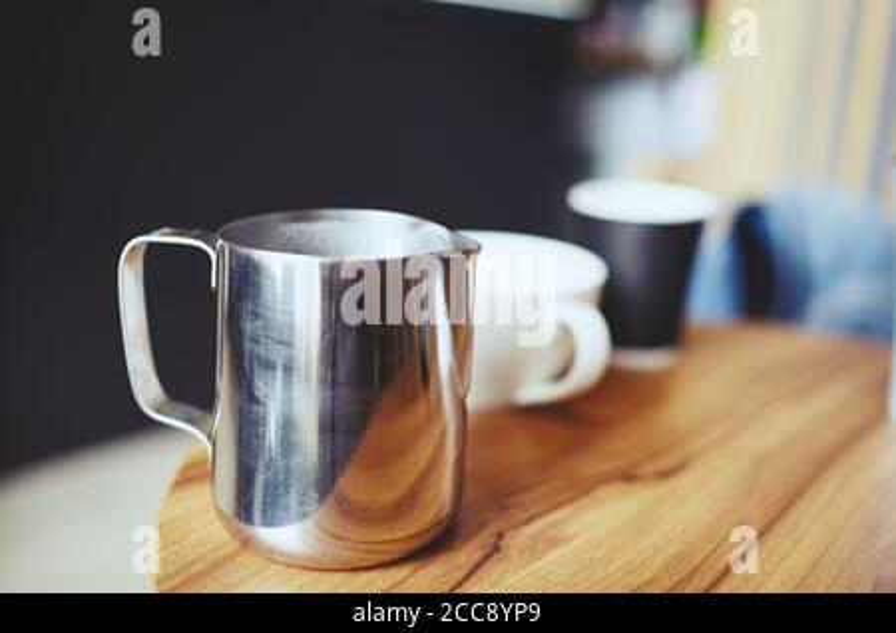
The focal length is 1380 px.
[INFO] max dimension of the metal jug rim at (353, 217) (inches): 3.7
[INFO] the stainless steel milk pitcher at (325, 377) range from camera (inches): 17.0
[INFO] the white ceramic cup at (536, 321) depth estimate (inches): 21.8
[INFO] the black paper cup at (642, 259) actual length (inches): 3.5
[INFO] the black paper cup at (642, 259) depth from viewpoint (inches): 25.3
